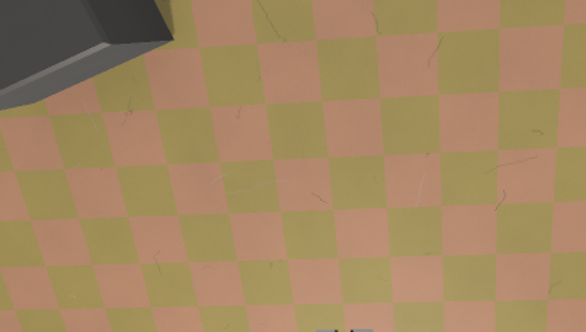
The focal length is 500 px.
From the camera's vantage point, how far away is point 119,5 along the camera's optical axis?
0.599 feet

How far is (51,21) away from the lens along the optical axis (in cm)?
17.1

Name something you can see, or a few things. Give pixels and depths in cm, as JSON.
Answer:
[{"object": "block", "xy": [19, 16], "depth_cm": 17.3}]

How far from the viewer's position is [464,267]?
205 mm

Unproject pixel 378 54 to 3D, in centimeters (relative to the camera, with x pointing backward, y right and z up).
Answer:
(-19.1, 3.5, 4.2)

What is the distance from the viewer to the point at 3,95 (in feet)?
0.607

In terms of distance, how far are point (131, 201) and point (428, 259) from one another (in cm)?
13.3

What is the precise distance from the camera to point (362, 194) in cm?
20.8

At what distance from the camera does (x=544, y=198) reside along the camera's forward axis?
18.8 centimetres

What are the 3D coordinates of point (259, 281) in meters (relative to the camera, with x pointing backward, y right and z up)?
(-0.231, -0.013, -0.054)

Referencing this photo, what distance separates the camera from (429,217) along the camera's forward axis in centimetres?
20.3

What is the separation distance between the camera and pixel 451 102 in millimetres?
188
